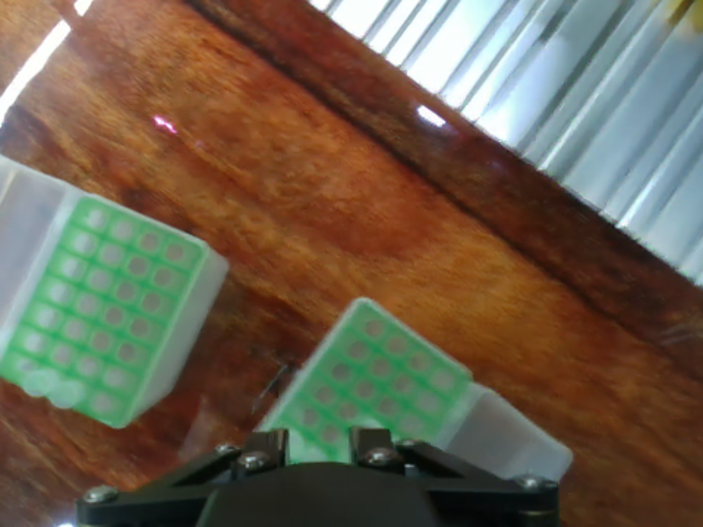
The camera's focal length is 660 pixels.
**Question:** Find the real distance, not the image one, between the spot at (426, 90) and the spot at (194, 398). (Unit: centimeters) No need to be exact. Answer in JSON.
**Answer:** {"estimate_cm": 32}

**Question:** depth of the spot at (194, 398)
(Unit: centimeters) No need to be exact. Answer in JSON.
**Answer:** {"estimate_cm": 53}

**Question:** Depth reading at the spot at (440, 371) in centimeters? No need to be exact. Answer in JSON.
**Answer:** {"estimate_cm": 41}

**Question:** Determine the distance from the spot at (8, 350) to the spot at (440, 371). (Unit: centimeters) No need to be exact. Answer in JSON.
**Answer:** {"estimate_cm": 26}

